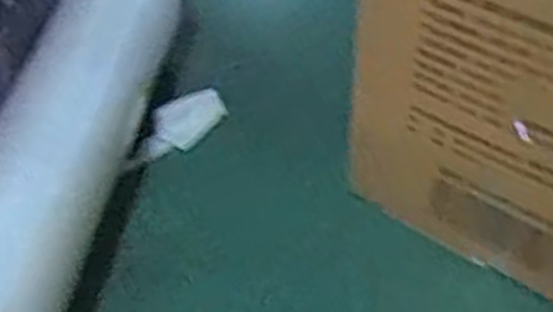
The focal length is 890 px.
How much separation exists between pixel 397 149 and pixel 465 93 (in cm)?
11.0

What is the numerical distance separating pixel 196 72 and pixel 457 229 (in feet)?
1.219

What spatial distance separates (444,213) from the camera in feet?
2.921

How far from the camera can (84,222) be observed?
0.886 meters

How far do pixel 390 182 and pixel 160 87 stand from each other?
30.1 centimetres

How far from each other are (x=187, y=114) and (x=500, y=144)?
39.5cm

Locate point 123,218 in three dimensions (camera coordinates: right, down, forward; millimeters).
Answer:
(-161, 65, 933)

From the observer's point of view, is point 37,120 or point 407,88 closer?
point 407,88

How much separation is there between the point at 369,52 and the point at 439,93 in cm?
7.3

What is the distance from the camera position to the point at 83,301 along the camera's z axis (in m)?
0.855

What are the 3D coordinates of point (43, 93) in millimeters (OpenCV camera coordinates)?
(-242, -65, 919)

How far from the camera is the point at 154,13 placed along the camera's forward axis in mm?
1050

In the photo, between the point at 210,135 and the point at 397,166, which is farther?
the point at 210,135

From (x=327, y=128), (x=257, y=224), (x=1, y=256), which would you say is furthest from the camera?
(x=327, y=128)

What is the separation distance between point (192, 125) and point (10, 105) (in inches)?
9.17

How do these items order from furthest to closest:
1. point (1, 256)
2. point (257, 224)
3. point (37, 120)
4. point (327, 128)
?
point (327, 128) > point (257, 224) > point (37, 120) > point (1, 256)

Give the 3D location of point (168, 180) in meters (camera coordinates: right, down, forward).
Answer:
(-0.120, 0.027, 0.991)

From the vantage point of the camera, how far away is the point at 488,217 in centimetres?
86.8

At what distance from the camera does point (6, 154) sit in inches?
33.64

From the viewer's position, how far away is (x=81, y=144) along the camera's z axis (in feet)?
3.057

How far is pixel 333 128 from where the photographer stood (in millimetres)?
1103

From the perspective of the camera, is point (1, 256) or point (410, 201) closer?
point (1, 256)

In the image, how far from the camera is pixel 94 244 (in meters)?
0.895
